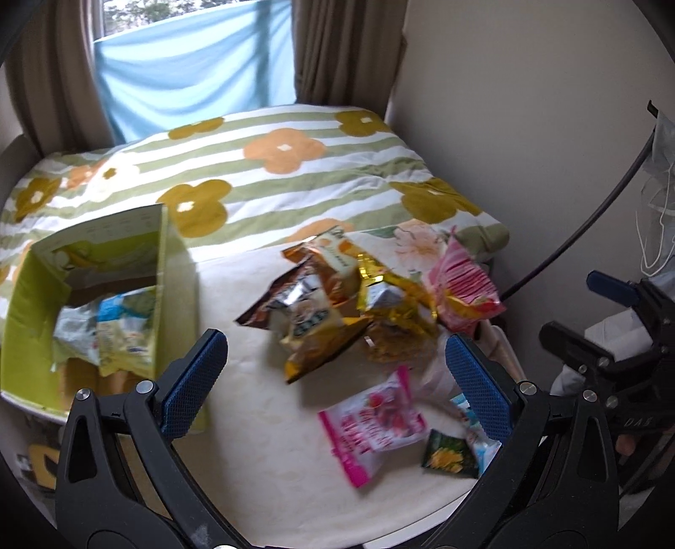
what depth is the cream table at [253, 444] at
Reply in plain English.
It's 22.3 cm away.

Does the surface at [167, 211] fall at a range of less than 13 cm from the camera?
No

Tell me if the surface at [172, 317] is nearer to the camera than 9 cm.
No

